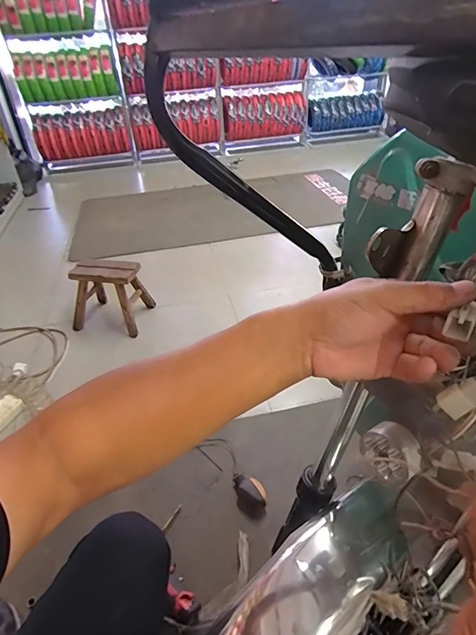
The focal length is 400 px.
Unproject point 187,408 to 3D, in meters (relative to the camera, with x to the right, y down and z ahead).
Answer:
(-0.042, 0.075, 0.329)

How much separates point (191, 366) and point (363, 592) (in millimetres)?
349

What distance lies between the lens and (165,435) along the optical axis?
334 mm

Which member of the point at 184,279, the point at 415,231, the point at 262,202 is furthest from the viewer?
the point at 184,279

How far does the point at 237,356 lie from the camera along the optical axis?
1.074 feet

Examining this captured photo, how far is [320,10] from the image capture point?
0.251 metres

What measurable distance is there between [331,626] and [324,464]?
0.596 feet

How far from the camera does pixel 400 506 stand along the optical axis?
592 mm

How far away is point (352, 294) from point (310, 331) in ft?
0.134

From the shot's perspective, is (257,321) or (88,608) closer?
(257,321)

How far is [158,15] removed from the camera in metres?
0.465

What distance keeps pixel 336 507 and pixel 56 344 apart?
1540 millimetres

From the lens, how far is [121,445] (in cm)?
32.6

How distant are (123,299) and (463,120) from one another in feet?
5.073

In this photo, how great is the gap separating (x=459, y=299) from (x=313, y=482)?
0.372 metres

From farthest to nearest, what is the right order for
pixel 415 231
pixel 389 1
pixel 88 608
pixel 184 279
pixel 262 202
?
1. pixel 184 279
2. pixel 262 202
3. pixel 88 608
4. pixel 415 231
5. pixel 389 1

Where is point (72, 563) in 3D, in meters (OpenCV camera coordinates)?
(-0.217, 0.322, 0.526)

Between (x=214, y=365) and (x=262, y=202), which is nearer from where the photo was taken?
(x=214, y=365)

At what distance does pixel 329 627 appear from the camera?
1.408 feet

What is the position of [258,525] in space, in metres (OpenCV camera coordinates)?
(0.051, 0.523, 1.010)

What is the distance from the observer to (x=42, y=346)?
69.45 inches

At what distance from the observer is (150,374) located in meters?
0.328

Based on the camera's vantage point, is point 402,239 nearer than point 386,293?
No
